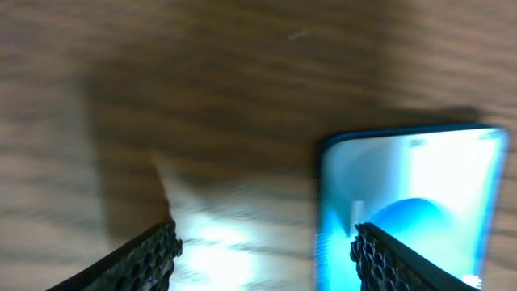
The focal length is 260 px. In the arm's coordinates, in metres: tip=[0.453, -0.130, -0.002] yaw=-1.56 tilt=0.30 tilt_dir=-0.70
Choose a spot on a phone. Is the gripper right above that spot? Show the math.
Phone: pixel (408, 179)
Going straight down, the gripper lands at: (253, 228)
Error right in the image ≈ 0.060 m
Error up in the image ≈ 0.018 m
Image right, in the arm's axes = (cos(yaw), sin(yaw)) = (cos(-1.56), sin(-1.56)) = (0.011, -1.000)
Image up, in the arm's axes = (-sin(yaw), cos(yaw)) = (1.000, 0.011)
Move = error right × image right + error up × image up = 0.060 × (0.011, -1.000) + 0.018 × (1.000, 0.011) = (0.019, -0.060) m
Goal = tip + move = (0.453, -0.130) + (0.019, -0.060) = (0.472, -0.190) m
Distance to move = √(0.019² + (-0.060)²) = 0.063 m
Lined up (within 0.02 m)? 0.063 ≥ 0.02, so no
